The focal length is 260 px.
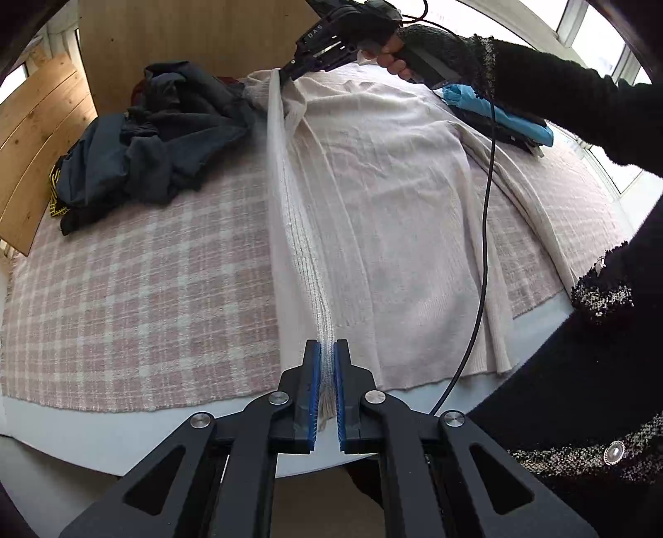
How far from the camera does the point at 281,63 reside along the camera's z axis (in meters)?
0.41

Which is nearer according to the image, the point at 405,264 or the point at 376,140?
the point at 405,264

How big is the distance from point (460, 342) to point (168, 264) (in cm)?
31.0

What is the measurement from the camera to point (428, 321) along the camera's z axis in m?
0.22

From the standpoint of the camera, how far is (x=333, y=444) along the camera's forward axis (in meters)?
0.17

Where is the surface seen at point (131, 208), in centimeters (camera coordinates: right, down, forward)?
(-26.5, -9.6, 25.8)

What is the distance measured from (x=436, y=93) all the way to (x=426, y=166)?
0.34m

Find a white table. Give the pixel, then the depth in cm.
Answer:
(137, 438), 15.8 cm

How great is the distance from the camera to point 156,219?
25.5cm

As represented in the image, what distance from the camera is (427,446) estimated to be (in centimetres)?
6.6

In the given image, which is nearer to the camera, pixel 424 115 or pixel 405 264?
pixel 405 264

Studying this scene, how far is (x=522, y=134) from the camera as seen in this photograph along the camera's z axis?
1.238 ft

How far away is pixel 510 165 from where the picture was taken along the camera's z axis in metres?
0.30

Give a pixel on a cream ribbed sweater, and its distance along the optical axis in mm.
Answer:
(394, 215), 261 mm

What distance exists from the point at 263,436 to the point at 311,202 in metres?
0.24

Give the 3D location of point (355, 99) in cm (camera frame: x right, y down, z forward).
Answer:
(4.4, -28.8, 33.2)

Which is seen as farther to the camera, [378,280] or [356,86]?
[356,86]

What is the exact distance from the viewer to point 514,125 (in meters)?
0.36

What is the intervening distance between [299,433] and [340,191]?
24.7 centimetres
